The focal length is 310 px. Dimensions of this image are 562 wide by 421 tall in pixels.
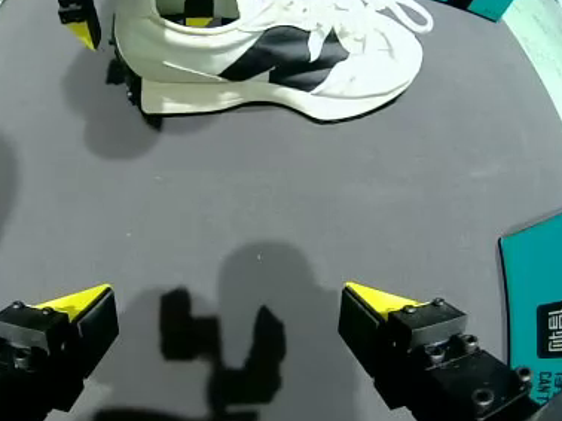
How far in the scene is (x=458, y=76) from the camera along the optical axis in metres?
0.351

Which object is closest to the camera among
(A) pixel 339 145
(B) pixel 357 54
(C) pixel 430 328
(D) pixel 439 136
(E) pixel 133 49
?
(C) pixel 430 328

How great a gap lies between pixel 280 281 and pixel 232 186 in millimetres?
82

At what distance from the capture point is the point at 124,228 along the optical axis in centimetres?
21.6

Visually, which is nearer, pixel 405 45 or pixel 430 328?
pixel 430 328

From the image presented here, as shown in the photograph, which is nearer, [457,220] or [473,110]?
[457,220]

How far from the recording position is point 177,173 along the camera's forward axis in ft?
0.779

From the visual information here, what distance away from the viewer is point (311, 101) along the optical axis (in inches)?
10.24

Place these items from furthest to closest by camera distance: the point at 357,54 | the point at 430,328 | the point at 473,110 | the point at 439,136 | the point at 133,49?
1. the point at 473,110
2. the point at 439,136
3. the point at 357,54
4. the point at 133,49
5. the point at 430,328

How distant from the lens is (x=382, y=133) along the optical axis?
0.290m

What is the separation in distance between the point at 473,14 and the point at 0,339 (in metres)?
0.721

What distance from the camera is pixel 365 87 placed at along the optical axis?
25.6 centimetres

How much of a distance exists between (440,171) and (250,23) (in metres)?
0.229

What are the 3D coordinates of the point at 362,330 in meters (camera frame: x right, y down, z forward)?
(0.029, 0.041, 0.100)

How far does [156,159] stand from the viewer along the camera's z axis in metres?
0.237

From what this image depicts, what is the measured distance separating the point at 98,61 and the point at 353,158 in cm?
26.6

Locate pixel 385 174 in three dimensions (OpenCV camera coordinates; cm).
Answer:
(9.6, -3.0, 27.6)

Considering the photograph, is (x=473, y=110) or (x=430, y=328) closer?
(x=430, y=328)

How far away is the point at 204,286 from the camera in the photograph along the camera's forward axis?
218 millimetres

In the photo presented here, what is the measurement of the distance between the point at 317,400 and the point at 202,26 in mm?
293

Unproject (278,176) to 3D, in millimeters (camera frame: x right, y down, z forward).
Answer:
(-2, -28, 254)

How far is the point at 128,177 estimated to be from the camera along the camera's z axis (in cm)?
22.7
